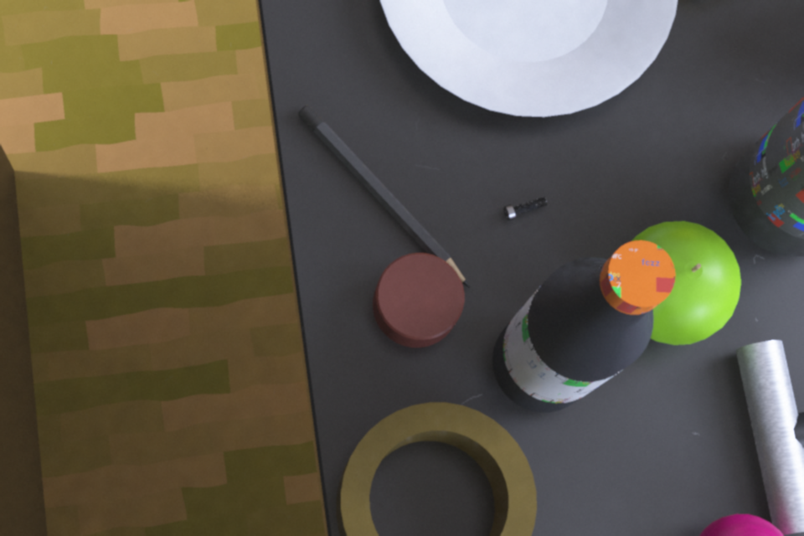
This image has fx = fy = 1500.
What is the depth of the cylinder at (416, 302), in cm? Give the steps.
Actual size ≈ 5.4 cm
Edge pixels: (397, 342), (439, 258)
Size in the image = √((439 - 397)² + (342 - 258)²) = 94 px
Depth = focal length · actual size / size in the image = 1500 · 5.4 / 94 = 86.2 cm
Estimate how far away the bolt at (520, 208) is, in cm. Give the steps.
Actual size ≈ 2.8 cm
Edge pixels: (504, 214), (546, 200)
Size in the image = √((546 - 504)² + (214 - 200)²) = 44 px
Depth = focal length · actual size / size in the image = 1500 · 2.8 / 44 = 95.5 cm
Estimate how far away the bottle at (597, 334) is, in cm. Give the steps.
Actual size ≈ 5.8 cm
Edge pixels: (544, 282), (628, 365)
Size in the image = √((628 - 544)² + (365 - 282)²) = 118 px
Depth = focal length · actual size / size in the image = 1500 · 5.8 / 118 = 73.7 cm
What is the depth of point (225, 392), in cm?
164.5
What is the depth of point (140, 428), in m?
1.627
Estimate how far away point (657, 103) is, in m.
0.927
